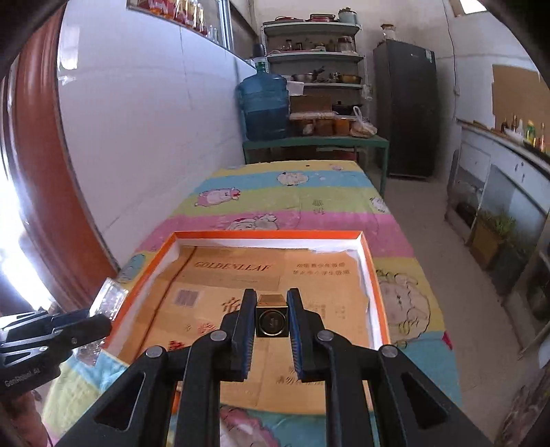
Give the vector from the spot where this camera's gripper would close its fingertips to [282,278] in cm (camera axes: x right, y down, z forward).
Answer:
(1.2, 1.2, 13.9)

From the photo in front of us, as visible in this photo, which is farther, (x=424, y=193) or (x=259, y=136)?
(x=424, y=193)

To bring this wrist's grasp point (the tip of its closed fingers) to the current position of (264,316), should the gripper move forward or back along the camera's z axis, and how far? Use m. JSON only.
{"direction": "back", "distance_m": 0.024}

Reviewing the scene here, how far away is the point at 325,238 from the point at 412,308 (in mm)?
154

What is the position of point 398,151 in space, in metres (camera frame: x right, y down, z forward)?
(1.253, -0.890, 1.700)

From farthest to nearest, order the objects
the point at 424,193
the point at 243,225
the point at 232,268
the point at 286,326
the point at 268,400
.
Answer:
1. the point at 424,193
2. the point at 243,225
3. the point at 232,268
4. the point at 268,400
5. the point at 286,326

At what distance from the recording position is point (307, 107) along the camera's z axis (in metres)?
1.03

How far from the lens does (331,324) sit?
0.20 metres

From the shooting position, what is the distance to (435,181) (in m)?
1.77

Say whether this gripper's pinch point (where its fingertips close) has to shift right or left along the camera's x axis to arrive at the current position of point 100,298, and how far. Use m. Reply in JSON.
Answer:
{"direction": "left", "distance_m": 0.146}

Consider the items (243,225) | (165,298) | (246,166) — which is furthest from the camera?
(246,166)

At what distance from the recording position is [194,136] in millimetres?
580

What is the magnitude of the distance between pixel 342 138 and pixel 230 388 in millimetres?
1147

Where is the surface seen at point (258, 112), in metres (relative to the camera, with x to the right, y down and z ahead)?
(-0.080, -0.710, 1.015)

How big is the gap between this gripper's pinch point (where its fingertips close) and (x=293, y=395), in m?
0.10

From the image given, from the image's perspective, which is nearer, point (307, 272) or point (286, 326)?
point (286, 326)

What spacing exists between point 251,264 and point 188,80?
628 millimetres

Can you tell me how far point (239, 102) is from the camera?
98.8 centimetres

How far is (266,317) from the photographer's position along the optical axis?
10.5cm

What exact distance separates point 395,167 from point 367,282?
82.92 inches

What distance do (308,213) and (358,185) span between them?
7.66 inches

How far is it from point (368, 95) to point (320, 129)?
115.3cm

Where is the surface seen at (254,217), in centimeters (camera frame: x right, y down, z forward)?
(-3.4, -4.5, 40.5)

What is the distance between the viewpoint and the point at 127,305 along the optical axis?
219 millimetres

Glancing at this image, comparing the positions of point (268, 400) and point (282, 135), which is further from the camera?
point (282, 135)

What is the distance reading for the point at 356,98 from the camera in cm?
180.1

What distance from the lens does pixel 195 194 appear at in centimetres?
55.3
